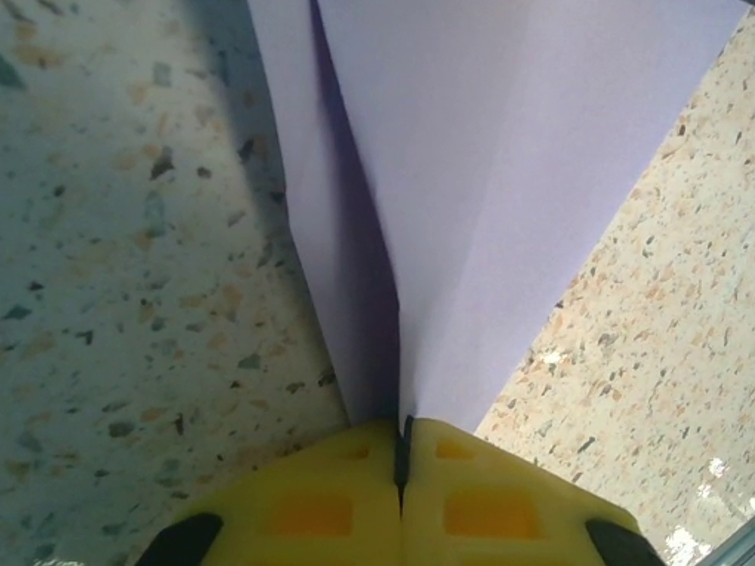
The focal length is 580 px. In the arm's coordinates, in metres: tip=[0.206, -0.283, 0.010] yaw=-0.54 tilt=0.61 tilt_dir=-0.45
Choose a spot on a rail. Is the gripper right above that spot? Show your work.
Rail: pixel (740, 560)
Where the gripper would land: (393, 443)
Gap right in the image ≈ 0.176 m
Gap up in the image ≈ -0.158 m
Image right, in the arm's axes = (cos(yaw), sin(yaw)) = (cos(-0.54), sin(-0.54)) = (0.858, -0.514)
Image up, in the arm's axes = (-sin(yaw), cos(yaw)) = (0.514, 0.858)
Move = gap right × image right + gap up × image up = 0.176 × (0.858, -0.514) + (-0.158) × (0.514, 0.858) = (0.070, -0.226) m
New position = tip + move = (0.206, -0.283) + (0.070, -0.226) = (0.276, -0.509) m
Length of the move = √(0.070² + (-0.226)²) = 0.237 m
Lined up (within 0.02 m)? 0.237 ≥ 0.02, so no
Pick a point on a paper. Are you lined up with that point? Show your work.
Paper: pixel (512, 108)
Where the gripper would land: (393, 443)
Gap right in the image ≈ 0.020 m
Gap up in the image ≈ 0.052 m
Image right, in the arm's axes = (cos(yaw), sin(yaw)) = (cos(-0.54), sin(-0.54)) = (0.858, -0.514)
Image up, in the arm's axes = (-sin(yaw), cos(yaw)) = (0.514, 0.858)
Move = gap right × image right + gap up × image up = 0.020 × (0.858, -0.514) + 0.052 × (0.514, 0.858) = (0.044, 0.034) m
New position = tip + move = (0.206, -0.283) + (0.044, 0.034) = (0.250, -0.249) m
Length of the move = √(0.044² + 0.034²) = 0.056 m
Lined up (within 0.02 m)? 0.056 ≥ 0.02, so no
